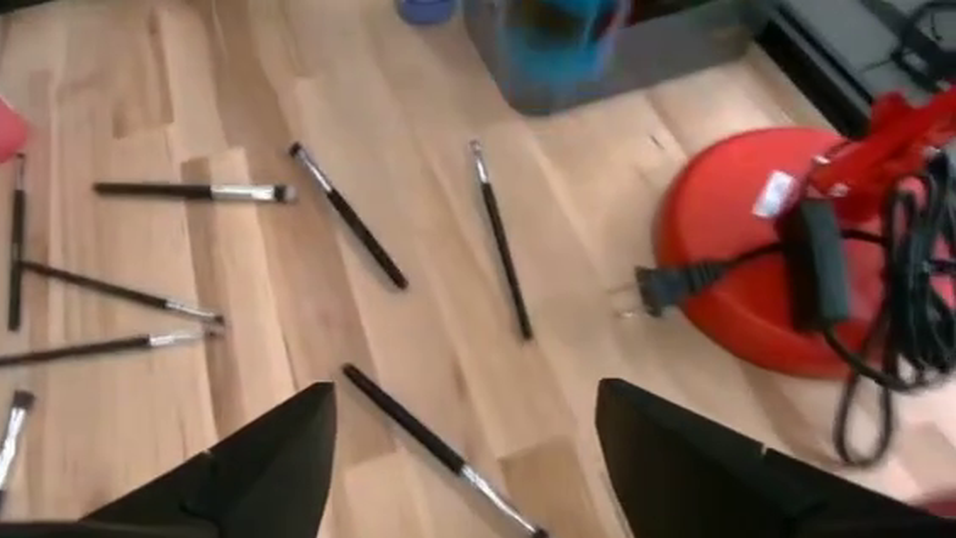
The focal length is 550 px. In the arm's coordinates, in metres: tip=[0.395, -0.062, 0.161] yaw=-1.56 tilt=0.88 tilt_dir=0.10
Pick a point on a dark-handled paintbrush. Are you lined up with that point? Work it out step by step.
Dark-handled paintbrush: at (444, 457)
Spot straight below the gripper: (487, 523)
Offset right in the picture ≈ -0.019 m
Offset up in the picture ≈ 0.030 m
Picture right, in the arm's axes = (cos(yaw), sin(yaw)) = (cos(-1.56), sin(-1.56)) = (0.011, -1.000)
Picture up, in the arm's axes = (-sin(yaw), cos(yaw)) = (1.000, 0.011)
Move = offset right × picture right + offset up × picture up = -0.019 × (0.011, -1.000) + 0.030 × (1.000, 0.011) = (0.030, 0.019) m
Target = tip + move = (0.395, -0.062) + (0.030, 0.019) = (0.425, -0.043) m
Distance to move = √(0.030² + 0.019²) = 0.036 m
Lined up (within 0.02 m)? 0.036 ≥ 0.02, so no
